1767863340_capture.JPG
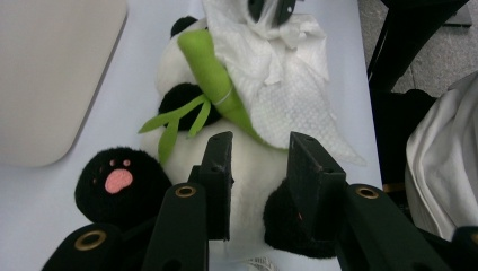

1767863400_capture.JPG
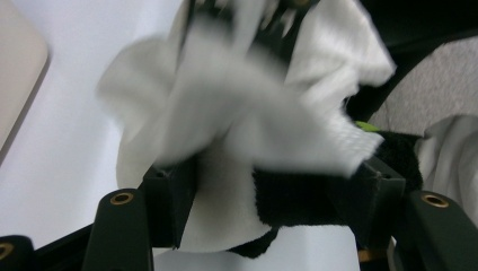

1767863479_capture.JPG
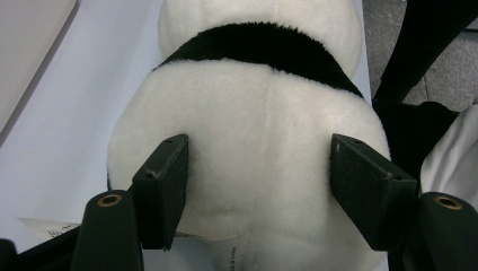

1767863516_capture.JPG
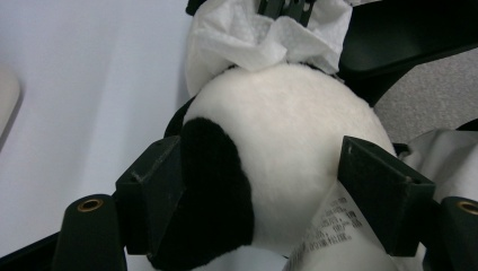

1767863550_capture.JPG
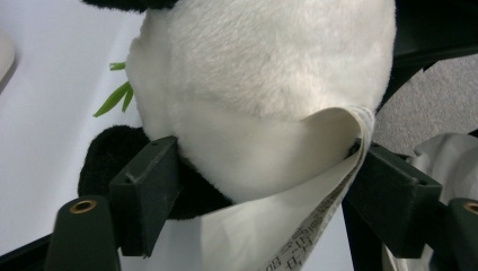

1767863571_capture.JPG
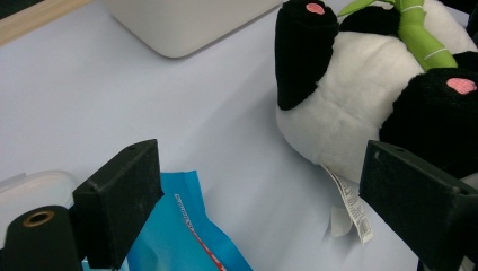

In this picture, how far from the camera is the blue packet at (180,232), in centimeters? Its depth is about 14.6 cm.
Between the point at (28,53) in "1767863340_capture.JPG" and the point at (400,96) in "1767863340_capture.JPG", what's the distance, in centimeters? Roughly 49.8 cm in a straight line.
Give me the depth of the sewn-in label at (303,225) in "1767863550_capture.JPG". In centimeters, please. It's 7.8 cm away.
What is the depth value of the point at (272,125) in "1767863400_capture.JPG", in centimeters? It's roughly 6.7 cm from the lens.
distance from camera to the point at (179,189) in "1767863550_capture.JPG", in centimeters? It's about 9.9 cm away.
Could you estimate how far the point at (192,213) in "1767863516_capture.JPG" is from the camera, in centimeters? 13.1 cm.
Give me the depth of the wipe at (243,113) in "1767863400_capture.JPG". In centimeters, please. About 7.5 cm.
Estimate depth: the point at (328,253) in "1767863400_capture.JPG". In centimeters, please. 20.9 cm or so.
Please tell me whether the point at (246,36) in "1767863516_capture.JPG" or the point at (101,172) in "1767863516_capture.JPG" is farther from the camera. The point at (101,172) in "1767863516_capture.JPG" is more distant.
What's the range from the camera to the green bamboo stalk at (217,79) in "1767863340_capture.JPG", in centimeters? 14.3 cm.
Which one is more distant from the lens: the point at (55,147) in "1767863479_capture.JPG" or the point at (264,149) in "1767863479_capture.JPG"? It's the point at (55,147) in "1767863479_capture.JPG".
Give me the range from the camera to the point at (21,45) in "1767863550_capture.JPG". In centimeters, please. Depth: 25.5 cm.
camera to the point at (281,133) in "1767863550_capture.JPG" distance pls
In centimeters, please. The depth is 9.1 cm.
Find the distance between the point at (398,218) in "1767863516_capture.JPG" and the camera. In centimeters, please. Estimated at 6.5 cm.
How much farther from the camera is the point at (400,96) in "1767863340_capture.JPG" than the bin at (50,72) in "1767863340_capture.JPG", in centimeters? It's 19.2 cm farther away.
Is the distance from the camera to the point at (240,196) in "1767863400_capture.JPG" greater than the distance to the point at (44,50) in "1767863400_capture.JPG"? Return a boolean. false
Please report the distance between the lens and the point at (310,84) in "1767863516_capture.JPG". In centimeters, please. It's about 13.4 cm away.
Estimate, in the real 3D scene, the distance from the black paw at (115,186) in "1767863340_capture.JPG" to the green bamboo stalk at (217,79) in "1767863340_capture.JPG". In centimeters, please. approx 8.1 cm
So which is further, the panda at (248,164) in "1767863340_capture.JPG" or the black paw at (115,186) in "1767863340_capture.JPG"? The panda is further.
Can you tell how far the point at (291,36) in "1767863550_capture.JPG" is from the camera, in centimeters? Around 9.3 cm.
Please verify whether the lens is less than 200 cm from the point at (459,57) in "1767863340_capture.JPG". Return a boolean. true
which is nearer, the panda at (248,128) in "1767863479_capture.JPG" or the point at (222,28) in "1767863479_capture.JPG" The panda at (248,128) in "1767863479_capture.JPG" is nearer the lens.
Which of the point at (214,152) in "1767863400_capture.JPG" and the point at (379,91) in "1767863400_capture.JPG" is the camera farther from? Farther: the point at (379,91) in "1767863400_capture.JPG"
